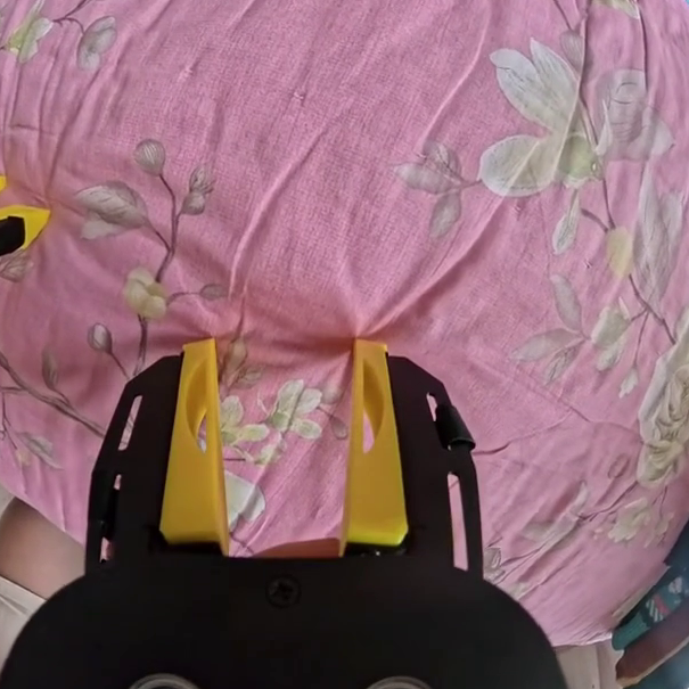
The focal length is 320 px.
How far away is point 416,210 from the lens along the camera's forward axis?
122mm

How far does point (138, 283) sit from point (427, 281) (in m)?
0.127

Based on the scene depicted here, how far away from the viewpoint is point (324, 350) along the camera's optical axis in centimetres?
13.7

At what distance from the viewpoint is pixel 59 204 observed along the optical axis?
106mm

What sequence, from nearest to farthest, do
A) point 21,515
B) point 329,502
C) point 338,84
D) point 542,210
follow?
point 338,84 → point 542,210 → point 329,502 → point 21,515

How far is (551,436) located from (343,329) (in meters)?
0.142

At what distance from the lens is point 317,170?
4.47 inches

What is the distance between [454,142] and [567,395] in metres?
0.143

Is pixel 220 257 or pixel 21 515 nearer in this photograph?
pixel 220 257

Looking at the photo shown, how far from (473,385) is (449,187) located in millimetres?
90

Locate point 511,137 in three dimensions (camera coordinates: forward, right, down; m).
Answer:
(0.113, 0.077, -0.087)

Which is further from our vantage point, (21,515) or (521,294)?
(21,515)

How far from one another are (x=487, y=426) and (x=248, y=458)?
12.5 centimetres

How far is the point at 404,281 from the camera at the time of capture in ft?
0.430

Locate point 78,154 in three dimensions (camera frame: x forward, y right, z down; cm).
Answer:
(9.9, -12.2, -9.2)

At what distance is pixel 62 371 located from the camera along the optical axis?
0.130 m

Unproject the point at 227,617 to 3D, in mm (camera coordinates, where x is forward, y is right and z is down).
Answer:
(37, -16, 44)

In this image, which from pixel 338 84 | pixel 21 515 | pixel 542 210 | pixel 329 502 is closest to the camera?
pixel 338 84

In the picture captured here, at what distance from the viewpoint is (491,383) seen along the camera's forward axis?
0.150m

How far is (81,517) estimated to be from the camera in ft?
0.579

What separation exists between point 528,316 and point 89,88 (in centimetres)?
23.9

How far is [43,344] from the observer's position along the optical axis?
4.90 inches

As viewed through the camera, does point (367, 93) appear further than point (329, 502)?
No
